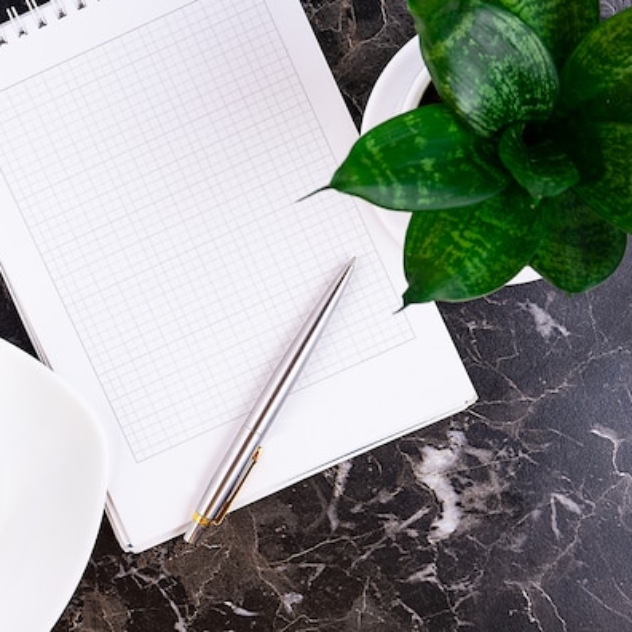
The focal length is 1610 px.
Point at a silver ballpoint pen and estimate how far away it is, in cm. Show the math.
Location: (262, 415)
Edges: (192, 540), (351, 259)
Span in pixels = sqrt((351 - 192)**2 + (540 - 259)**2) = 323 px
Physical span ~ 13.7 cm
Depth = focal length * physical span / span in pixels = 1610 * 13.7 / 323 = 68.3 cm
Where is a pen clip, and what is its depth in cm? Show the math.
Location: (237, 489)
Edges: (214, 524), (260, 446)
Span in pixels = sqrt((260 - 214)**2 + (524 - 446)**2) = 91 px
Physical span ~ 3.9 cm
Depth = focal length * physical span / span in pixels = 1610 * 3.9 / 91 = 69.0 cm
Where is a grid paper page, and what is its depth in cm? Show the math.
Location: (189, 214)
Edges: (122, 37), (256, 396)
Span in pixels = sqrt((256 - 122)**2 + (396 - 37)**2) = 383 px
Physical span ~ 16.4 cm
Depth = focal length * physical span / span in pixels = 1610 * 16.4 / 383 = 68.9 cm
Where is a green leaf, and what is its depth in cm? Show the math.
Location: (422, 163)
Edges: (340, 165), (497, 163)
Span in pixels = sqrt((497 - 340)**2 + (165 - 163)**2) = 157 px
Physical span ~ 5.3 cm
Depth = focal length * physical span / span in pixels = 1610 * 5.3 / 157 = 54.4 cm
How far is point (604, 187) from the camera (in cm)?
54.6
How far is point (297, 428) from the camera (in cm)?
69.2
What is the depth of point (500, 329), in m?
0.722
